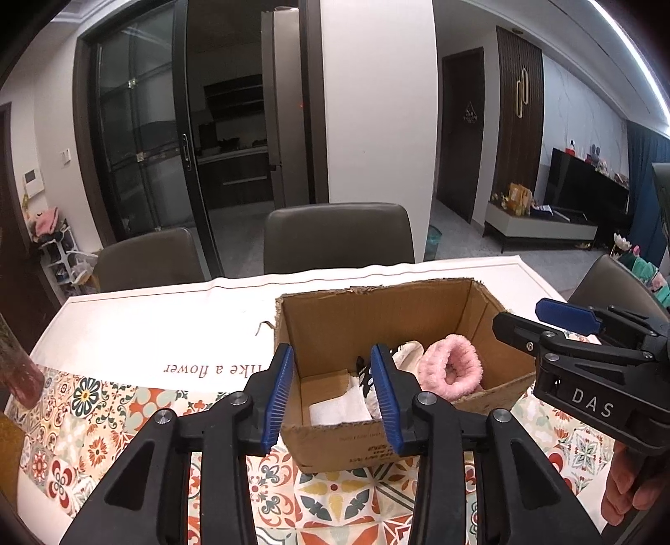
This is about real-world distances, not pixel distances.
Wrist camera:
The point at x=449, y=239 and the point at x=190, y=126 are 230.3 centimeters apart.
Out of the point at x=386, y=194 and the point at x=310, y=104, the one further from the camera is the point at x=386, y=194.
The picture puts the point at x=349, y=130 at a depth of 109.2 centimeters.
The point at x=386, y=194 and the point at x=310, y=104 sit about 62.2 centimeters from each other.
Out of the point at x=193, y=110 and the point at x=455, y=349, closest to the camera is the point at x=455, y=349.
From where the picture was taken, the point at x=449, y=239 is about 228.1 centimeters away.
